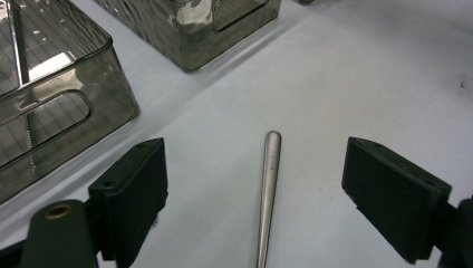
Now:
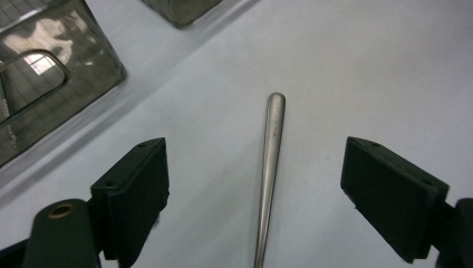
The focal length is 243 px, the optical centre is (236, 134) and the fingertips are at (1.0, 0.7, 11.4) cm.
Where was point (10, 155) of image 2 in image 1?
[28, 182]
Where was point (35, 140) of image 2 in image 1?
[52, 168]
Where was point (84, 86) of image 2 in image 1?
[101, 121]
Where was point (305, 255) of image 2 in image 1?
out of view
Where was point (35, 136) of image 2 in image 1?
[52, 165]
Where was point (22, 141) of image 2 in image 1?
[41, 169]
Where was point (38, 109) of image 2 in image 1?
[59, 141]
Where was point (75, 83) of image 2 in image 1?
[94, 118]
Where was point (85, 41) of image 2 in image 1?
[109, 84]
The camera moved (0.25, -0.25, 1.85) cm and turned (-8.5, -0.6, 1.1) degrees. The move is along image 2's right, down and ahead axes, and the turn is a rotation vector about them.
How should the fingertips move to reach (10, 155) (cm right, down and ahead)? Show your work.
Match in image 1: (28, 182)
Lens distortion: small
With the camera's turn undone = (28, 182) rotated by (8.5, 0.6, -1.1) degrees = (37, 149)
Disparity in x = 37 - 10 = 27 px
Pixels from centre = 37 - 236 = -199 px
Depth = (focal length * move right - pixels from centre * move ahead) / disparity = (243 * 0.25 - (-199) * 1.85) / 27 = (60.75 - (-368.15)) / 27 = 428.9 / 27 = 15.9 cm
Right of the camera = (x - centre x) * depth / focal length = (10 - 236) * 15.9 / 243 = -14.8 cm
Down from the camera = (y - centre y) * depth / focal length = (155 - 134) * 15.9 / 243 = 1.4 cm
From the fingertips = (right, down, depth) - fingertips = (-14.8, 1.4, 15.9) - (1.0, 0.7, 11.4) = (-15.8, 0.7, 4.5) cm
Between the fingers? no
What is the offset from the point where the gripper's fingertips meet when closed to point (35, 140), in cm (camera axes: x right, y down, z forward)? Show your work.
Match in image 1: (52, 168)
Lens distortion: small
With the camera's turn undone = (52, 168) rotated by (8.5, 0.6, -1.1) degrees = (58, 135)
Disparity in x = 58 - 35 = 23 px
Pixels from centre = 58 - 236 = -178 px
Depth = (focal length * move right - pixels from centre * move ahead) / disparity = (243 * 0.25 - (-178) * 1.85) / 23 = (60.75 - (-329.3)) / 23 = 390.05 / 23 = 17.0 cm
Right of the camera: about -14.3 cm
Down from the camera: about 0.4 cm
From the fingertips = (right, down, depth) - fingertips = (-14.3, 0.4, 17.0) - (1.0, 0.7, 11.4) = (-15.3, -0.3, 5.6) cm
Between the fingers? no
